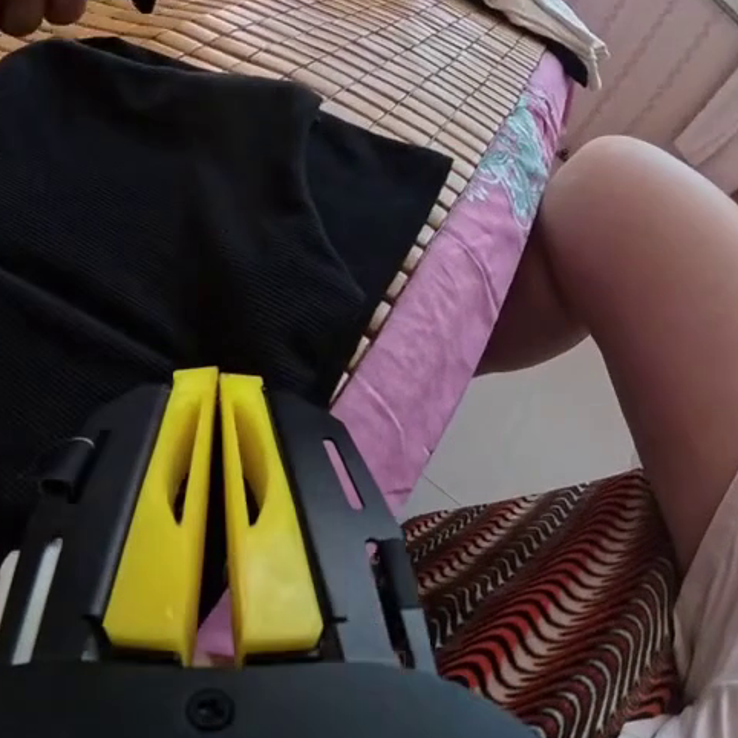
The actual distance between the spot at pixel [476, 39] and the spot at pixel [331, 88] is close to 14 inches.
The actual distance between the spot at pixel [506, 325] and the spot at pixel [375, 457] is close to 13 inches.
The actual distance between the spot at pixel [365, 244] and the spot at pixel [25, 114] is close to 9 inches.
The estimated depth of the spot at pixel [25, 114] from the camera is 7 inches.
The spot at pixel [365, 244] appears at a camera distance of 10 inches.
